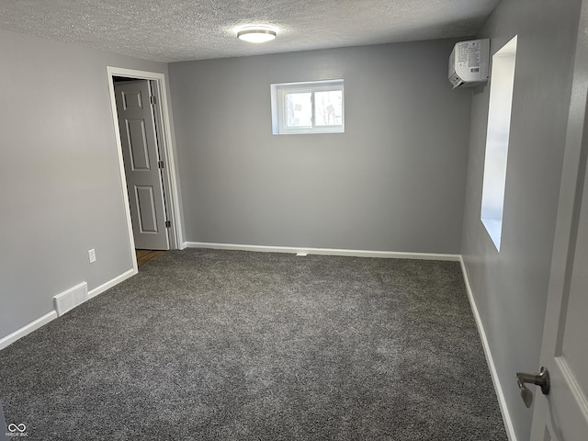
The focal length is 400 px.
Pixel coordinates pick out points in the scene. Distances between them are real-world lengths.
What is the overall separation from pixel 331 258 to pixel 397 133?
1566 mm

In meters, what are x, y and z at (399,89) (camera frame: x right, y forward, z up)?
(1.09, 4.09, 1.36)

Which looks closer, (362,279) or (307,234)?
(362,279)

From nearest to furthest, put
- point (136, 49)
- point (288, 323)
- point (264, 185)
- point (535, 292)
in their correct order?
point (535, 292) < point (288, 323) < point (136, 49) < point (264, 185)

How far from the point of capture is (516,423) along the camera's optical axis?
70.2 inches

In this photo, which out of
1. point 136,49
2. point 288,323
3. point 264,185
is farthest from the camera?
point 264,185

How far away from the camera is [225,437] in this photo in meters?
1.97

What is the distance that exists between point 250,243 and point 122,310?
187 centimetres

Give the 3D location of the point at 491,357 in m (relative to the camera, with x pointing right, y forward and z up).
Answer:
(1.21, 2.42, -0.84)

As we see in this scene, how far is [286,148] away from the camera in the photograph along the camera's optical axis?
4555 mm

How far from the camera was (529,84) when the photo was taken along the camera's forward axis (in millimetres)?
1754

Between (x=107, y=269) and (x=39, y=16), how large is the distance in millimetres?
2271

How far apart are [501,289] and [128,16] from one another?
9.54 ft

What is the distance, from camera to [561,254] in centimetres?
85

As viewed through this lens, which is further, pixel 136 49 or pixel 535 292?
pixel 136 49

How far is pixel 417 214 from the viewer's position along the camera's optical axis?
4.34 m

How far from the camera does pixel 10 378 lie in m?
2.52

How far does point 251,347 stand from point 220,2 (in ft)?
7.51

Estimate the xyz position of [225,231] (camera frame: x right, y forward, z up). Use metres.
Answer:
(-0.87, 5.05, -0.13)

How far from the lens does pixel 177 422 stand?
6.88ft

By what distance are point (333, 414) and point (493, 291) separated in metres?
1.20

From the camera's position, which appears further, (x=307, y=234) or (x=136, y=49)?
(x=307, y=234)

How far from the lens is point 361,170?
438cm
